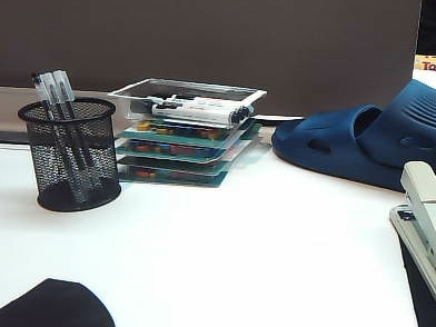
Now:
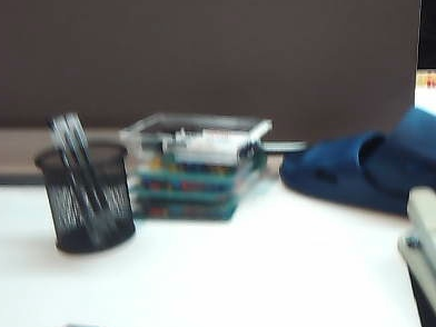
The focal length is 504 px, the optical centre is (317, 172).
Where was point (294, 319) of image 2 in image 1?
[281, 282]
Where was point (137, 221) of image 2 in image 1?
[122, 182]
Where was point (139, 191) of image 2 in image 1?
[126, 153]
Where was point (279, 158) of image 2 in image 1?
[272, 128]
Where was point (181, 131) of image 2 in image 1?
[172, 95]
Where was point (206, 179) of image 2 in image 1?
[196, 144]
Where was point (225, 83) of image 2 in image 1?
[219, 50]
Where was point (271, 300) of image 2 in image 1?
[259, 263]
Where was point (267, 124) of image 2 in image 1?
[261, 90]
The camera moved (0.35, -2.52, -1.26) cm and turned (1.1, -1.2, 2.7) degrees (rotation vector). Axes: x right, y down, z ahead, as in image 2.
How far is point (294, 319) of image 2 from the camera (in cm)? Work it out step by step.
Match in image 1: (281, 282)
Lens distortion: small
Corrected for the turn = (281, 282) rotated by (-1.1, 1.2, -2.7) degrees = (297, 293)
Disparity in y = 293 − 319 = -26 px
Pixels from centre = 293 − 172 = 121 px
Depth = (focal length × move down − pixels from centre × move ahead) ÷ disparity = (504 × (-2.52) − 121 × (-1.26)) ÷ (-26) = (-1270.08 − (-152.46)) ÷ (-26) = -1117.62 ÷ (-26) = 43.0 cm
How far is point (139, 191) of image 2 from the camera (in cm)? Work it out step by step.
Match in image 1: (126, 153)
Lens distortion: small
Corrected for the turn = (126, 153) rotated by (-1.1, 1.2, -2.7) degrees = (138, 171)
Disparity in y = 171 − 191 = -20 px
Pixels from centre = 171 − 172 = -1 px
Depth = (focal length × move down − pixels from centre × move ahead) ÷ disparity = (504 × (-2.52) − (-1) × (-1.26)) ÷ (-20) = (-1270.08 − 1.26) ÷ (-20) = -1271.34 ÷ (-20) = 63.6 cm
